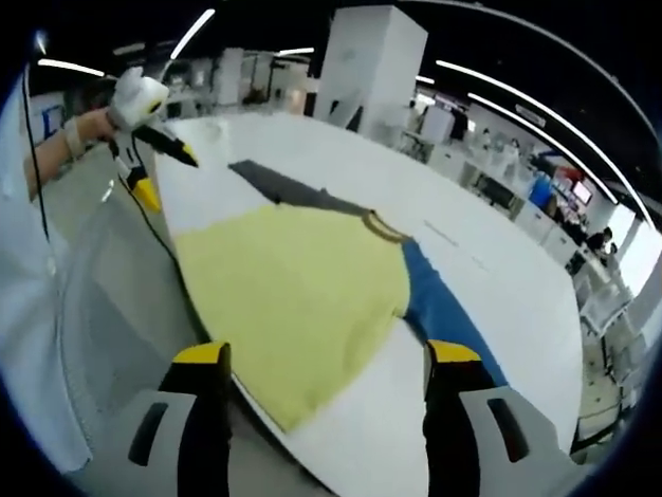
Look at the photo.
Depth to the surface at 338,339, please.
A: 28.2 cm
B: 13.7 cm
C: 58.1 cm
A
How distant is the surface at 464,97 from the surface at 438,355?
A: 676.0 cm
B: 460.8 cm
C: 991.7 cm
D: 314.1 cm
A
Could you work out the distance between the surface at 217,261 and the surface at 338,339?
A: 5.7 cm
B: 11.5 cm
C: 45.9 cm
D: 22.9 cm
D
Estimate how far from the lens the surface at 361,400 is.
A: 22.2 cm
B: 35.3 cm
A
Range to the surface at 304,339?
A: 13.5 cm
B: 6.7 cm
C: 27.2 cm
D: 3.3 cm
C
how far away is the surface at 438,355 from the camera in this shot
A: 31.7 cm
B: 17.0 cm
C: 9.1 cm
C
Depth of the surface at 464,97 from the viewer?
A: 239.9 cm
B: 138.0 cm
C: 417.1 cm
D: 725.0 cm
C
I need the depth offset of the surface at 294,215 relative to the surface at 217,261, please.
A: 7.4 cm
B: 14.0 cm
B
